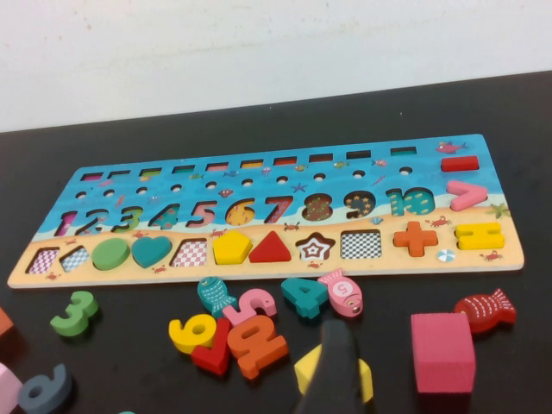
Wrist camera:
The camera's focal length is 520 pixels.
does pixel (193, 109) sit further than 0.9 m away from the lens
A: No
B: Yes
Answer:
A
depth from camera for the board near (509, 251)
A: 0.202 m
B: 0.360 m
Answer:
B
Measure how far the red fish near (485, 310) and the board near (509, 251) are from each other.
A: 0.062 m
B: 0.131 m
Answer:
A
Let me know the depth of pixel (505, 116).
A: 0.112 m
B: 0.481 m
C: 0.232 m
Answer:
B
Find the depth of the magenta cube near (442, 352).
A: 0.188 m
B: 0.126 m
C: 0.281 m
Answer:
C
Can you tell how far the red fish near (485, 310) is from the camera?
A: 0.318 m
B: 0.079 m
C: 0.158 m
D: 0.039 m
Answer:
A
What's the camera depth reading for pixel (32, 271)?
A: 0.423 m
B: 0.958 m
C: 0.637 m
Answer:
A
